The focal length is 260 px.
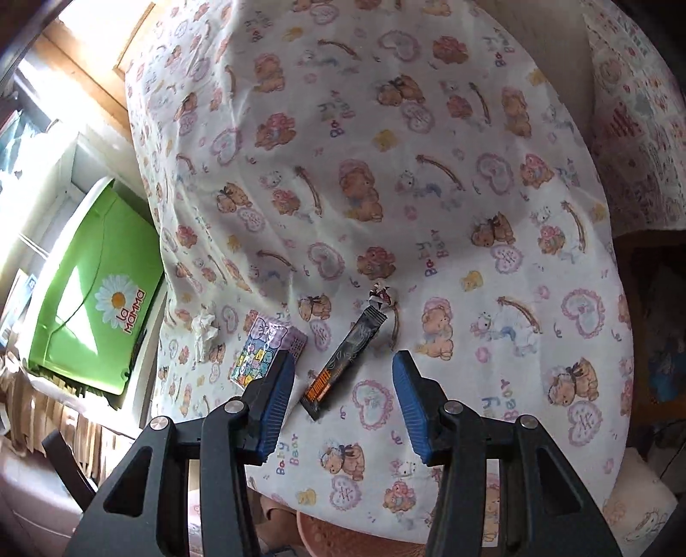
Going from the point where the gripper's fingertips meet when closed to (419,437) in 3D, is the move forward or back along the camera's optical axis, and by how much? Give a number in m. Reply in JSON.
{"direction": "back", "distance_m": 0.056}

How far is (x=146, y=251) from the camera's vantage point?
0.48 metres

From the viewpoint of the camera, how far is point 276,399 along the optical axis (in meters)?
0.09

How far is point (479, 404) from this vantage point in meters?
0.14

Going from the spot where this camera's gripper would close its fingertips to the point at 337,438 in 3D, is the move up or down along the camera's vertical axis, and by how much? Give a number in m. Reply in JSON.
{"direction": "down", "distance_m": 0.075}

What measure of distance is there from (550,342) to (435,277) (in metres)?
0.10

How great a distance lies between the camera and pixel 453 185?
16.8cm

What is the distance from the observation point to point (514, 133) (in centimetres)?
16.4

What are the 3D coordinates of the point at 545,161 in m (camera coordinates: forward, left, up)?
(0.152, -0.170, 0.107)

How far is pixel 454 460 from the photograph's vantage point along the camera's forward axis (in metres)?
0.05

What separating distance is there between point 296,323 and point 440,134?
210 millimetres

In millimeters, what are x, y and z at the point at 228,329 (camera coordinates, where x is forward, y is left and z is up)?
(307, 143, -52)

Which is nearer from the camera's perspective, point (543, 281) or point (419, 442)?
point (419, 442)

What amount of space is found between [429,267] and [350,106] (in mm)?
141

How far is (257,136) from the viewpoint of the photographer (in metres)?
0.17

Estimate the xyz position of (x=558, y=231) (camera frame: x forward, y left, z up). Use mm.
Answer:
(146, -164, 44)

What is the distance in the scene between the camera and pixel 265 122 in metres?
0.16

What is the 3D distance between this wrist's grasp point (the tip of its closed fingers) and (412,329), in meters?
0.08

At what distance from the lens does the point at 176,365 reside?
1.142 feet

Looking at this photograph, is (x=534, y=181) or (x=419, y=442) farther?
(x=534, y=181)

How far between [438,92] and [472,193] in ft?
0.29

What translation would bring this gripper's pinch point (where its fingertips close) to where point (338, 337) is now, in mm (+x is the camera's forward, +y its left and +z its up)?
(76, 4, -2)

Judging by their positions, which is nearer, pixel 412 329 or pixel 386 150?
pixel 386 150

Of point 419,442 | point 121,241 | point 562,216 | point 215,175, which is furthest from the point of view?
point 121,241

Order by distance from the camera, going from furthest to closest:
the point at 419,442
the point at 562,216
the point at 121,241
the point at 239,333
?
the point at 121,241 → the point at 239,333 → the point at 562,216 → the point at 419,442

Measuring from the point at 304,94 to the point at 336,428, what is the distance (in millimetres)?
254

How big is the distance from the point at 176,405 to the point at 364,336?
1.027 feet
